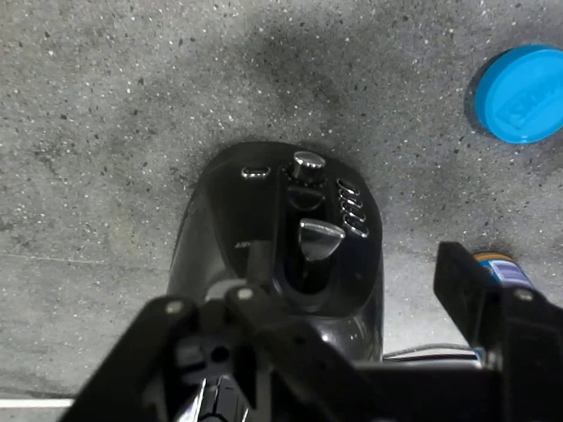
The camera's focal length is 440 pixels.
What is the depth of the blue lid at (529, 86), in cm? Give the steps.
True size: about 7.4 cm
Edge pixels: (529, 45), (529, 142)
Size in the image = 142 - 45 = 97 px
Depth = focal length * true size / size in the image = 440 * 7.4 / 97 = 33.6 cm
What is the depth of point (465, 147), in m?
0.371
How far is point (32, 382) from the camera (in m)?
0.529
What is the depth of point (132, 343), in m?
0.100
